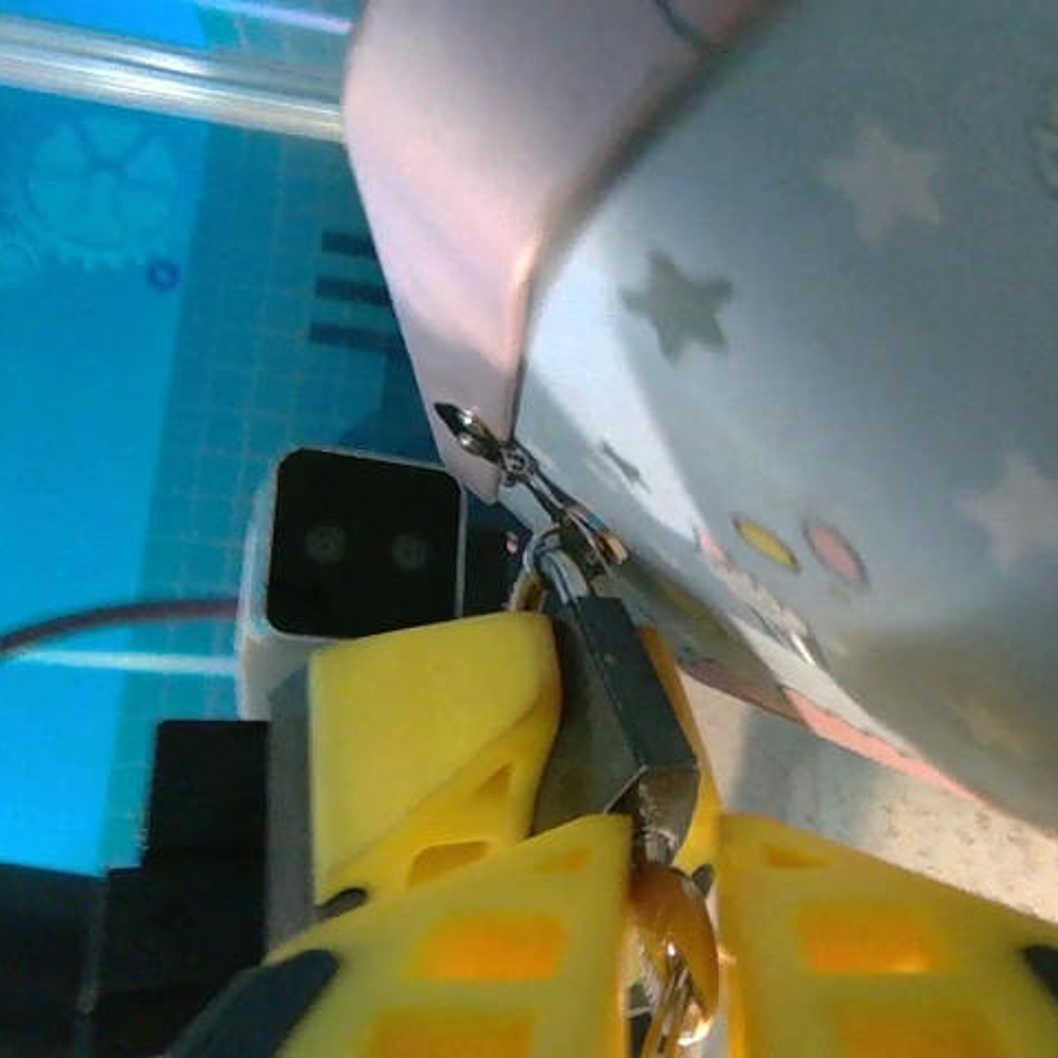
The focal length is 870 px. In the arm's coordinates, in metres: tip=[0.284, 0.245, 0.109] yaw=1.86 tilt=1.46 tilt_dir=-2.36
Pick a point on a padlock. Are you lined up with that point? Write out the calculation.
Padlock: at (616, 695)
Where the gripper would land if lowered straight down: (672, 858)
Offset right in the image ≈ 0.007 m (measured in the arm's xy plane; from this camera angle, the point appears left of the landing spot)
Offset up in the image ≈ 0.016 m
Image right, in the arm's axes = (cos(yaw), sin(yaw)) = (cos(1.86), sin(1.86)) = (-0.285, 0.958)
Image up, in the arm's axes = (-sin(yaw), cos(yaw)) = (-0.958, -0.285)
Move = offset right · image right + offset up · image up = 0.007 · (-0.285, 0.958) + 0.016 · (-0.958, -0.285) = (-0.017, 0.002) m
Target = tip + move = (0.284, 0.245) + (-0.017, 0.002) = (0.267, 0.247) m
Length of the move = √((-0.017)² + 0.002²) = 0.017 m
Lined up (within 0.02 m)? 0.017 < 0.02, so yes
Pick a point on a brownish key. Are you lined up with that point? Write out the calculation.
Brownish key: at (677, 937)
Where the gripper would land if lowered straight down: (672, 858)
Offset right in the image ≈ -0.007 m
Offset up in the image ≈ -0.006 m
Image right, in the arm's axes = (cos(yaw), sin(yaw)) = (cos(1.86), sin(1.86)) = (-0.285, 0.958)
Image up, in the arm's axes = (-sin(yaw), cos(yaw)) = (-0.958, -0.285)
Move = offset right · image right + offset up · image up = -0.007 · (-0.285, 0.958) + (-0.006) · (-0.958, -0.285) = (0.008, -0.005) m
Target = tip + move = (0.284, 0.245) + (0.008, -0.005) = (0.292, 0.240) m
Length of the move = √(0.008² + (-0.005)²) = 0.009 m
Lined up (within 0.02 m)? 0.009 < 0.02, so yes
